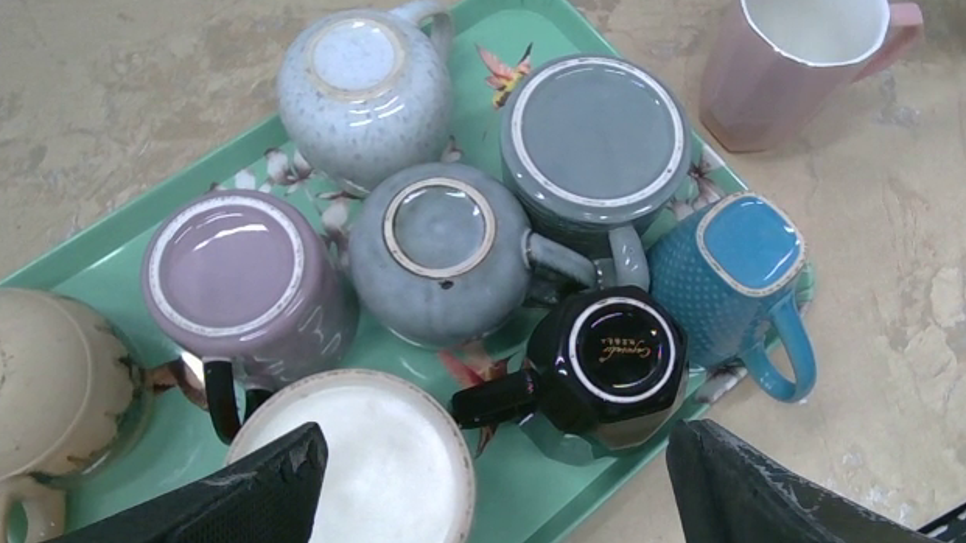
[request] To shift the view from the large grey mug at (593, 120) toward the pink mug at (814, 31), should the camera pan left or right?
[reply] right
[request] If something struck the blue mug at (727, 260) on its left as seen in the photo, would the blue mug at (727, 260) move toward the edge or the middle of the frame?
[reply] the edge
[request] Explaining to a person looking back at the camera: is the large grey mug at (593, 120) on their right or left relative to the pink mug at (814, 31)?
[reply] right
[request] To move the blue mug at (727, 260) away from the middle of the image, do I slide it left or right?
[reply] right
